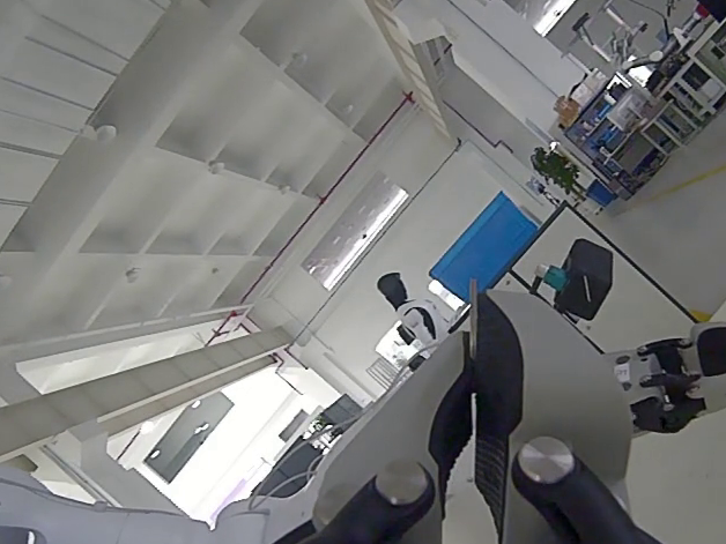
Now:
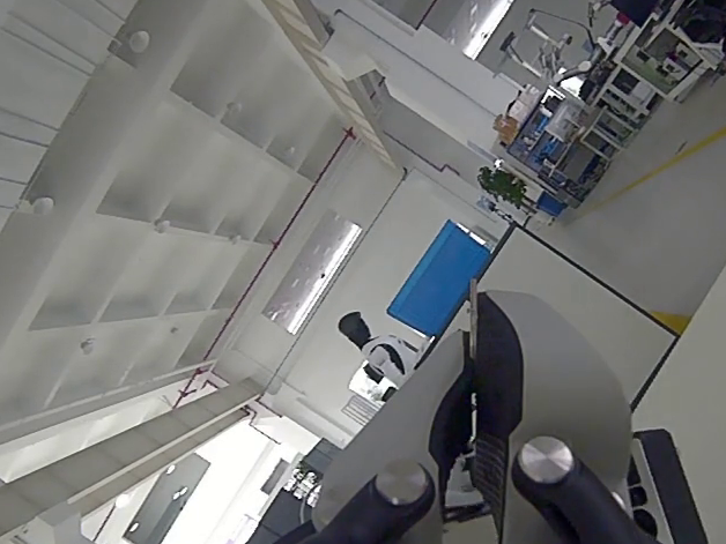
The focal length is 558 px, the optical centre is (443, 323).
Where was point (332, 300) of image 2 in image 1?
[371, 261]
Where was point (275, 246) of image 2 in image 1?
[322, 201]
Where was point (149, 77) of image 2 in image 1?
[221, 19]
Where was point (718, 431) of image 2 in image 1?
out of view
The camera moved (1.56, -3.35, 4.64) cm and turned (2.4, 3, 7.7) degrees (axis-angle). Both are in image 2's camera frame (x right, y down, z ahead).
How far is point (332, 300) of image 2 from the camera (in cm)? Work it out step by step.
In image 1: (371, 261)
Lens distortion: small
Without the rotation = (371, 261) rotated by (-2.4, -3, -7.7) degrees = (335, 296)
Parallax in y = 296 - 300 = -4 px, too small to triangulate
Estimated depth ~ 607.9 cm
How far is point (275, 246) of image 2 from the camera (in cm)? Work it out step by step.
In image 1: (322, 201)
Lens distortion: small
Without the rotation = (322, 201) rotated by (-2.4, -3, -7.7) degrees = (278, 243)
Parallax in x = 278 - 275 = 3 px, too small to triangulate
Estimated depth ~ 613.0 cm
